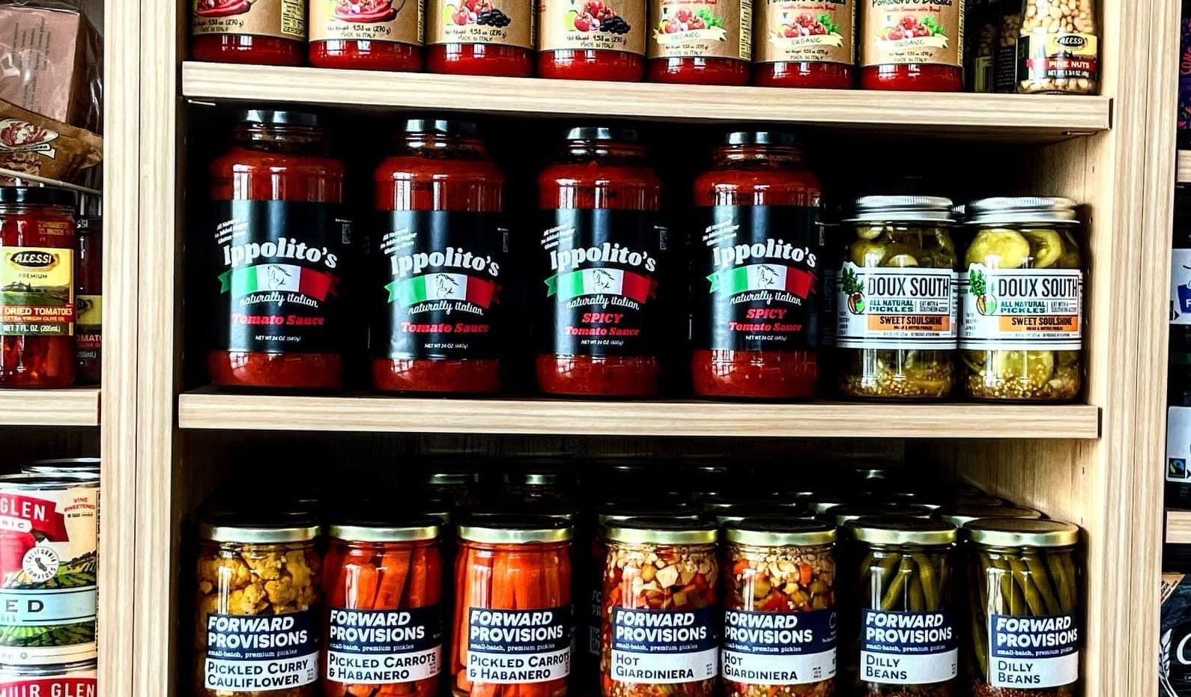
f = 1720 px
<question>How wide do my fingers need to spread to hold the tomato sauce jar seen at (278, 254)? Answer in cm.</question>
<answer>~8.9 cm</answer>
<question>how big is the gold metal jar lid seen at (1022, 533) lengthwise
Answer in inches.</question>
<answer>~2.9 in</answer>
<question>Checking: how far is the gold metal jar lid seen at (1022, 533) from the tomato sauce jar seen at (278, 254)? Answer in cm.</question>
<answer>~50.9 cm</answer>
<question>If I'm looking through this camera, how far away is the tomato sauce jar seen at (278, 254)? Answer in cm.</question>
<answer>~107.9 cm</answer>
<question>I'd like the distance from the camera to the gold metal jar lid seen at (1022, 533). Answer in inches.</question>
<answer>~43.7 in</answer>
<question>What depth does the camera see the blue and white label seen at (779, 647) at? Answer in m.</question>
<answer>~1.089 m</answer>
